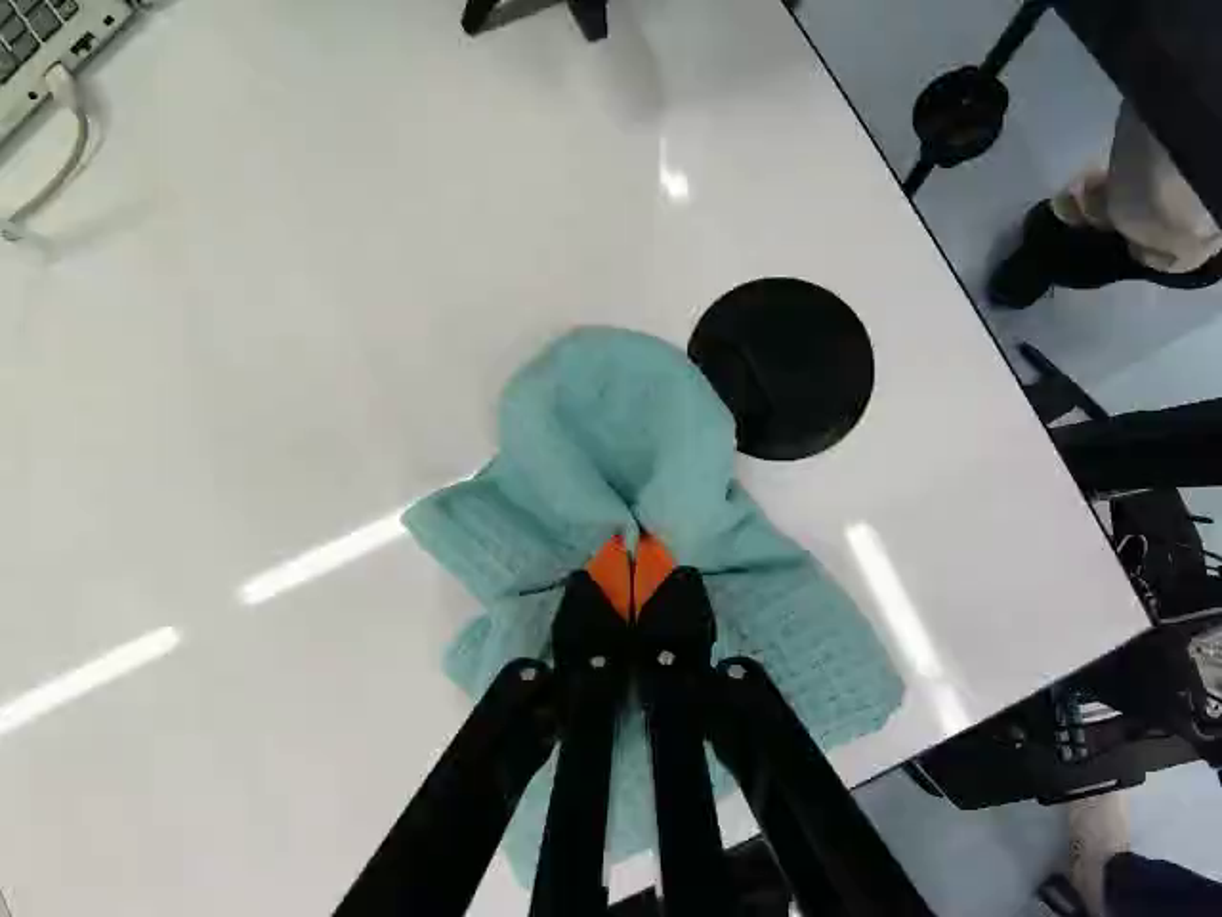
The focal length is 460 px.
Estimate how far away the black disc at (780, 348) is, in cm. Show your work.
True size ≈ 8.8 cm
Edges: (746, 284), (831, 445)
Apparent size = sqrt((831 - 746)^2 + (445 - 284)^2) = 182 px
Distance from the camera = focal length * true size / apparent size = 460 * 8.8 / 182 = 22.2 cm
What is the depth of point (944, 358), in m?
0.219
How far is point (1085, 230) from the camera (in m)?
0.852
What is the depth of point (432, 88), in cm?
24.0
